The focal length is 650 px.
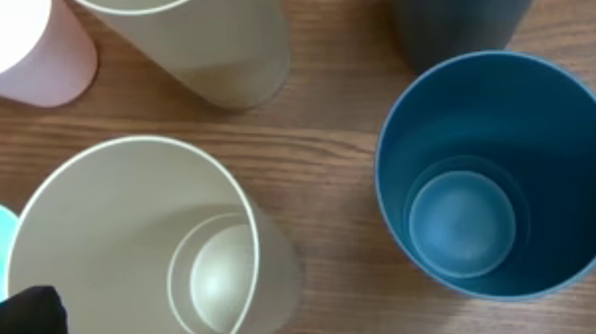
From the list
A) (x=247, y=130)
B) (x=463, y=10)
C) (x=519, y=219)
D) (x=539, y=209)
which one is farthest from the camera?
(x=247, y=130)

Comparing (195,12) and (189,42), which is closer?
(195,12)

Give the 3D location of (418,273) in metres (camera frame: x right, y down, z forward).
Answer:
(0.072, 0.062, 0.383)

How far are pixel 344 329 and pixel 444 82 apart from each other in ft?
0.617

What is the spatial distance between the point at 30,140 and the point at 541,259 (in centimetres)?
32.5

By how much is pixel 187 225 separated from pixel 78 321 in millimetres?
126

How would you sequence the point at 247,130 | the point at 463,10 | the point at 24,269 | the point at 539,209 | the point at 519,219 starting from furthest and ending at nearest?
the point at 247,130 > the point at 519,219 > the point at 539,209 > the point at 463,10 > the point at 24,269

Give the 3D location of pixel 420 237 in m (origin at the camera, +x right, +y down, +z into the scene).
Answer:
(0.072, 0.041, 0.379)

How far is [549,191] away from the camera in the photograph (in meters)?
0.314

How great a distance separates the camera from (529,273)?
0.274 metres

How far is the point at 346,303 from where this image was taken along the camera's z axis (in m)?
0.387

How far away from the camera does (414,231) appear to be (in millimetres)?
380

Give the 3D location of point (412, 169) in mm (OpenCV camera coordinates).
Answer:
(58, 1, 325)

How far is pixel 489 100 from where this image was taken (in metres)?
0.271

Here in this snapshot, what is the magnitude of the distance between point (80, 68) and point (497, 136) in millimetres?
260

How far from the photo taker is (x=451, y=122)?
29.9cm

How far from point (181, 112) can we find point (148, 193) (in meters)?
0.126

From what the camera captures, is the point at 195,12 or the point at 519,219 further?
the point at 519,219

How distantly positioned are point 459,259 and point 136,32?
21.7 cm

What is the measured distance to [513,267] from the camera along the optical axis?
1.086 feet

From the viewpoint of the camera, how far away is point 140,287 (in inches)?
13.99

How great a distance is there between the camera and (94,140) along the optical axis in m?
0.434
